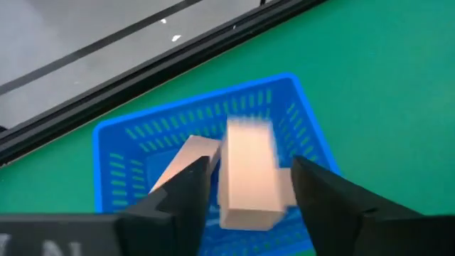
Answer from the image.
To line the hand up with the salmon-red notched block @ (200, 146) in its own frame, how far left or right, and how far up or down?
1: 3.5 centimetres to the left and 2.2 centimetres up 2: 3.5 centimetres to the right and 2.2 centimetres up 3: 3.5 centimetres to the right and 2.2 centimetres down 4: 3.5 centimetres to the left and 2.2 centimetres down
4

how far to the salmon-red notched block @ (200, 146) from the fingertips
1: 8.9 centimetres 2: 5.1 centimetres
1

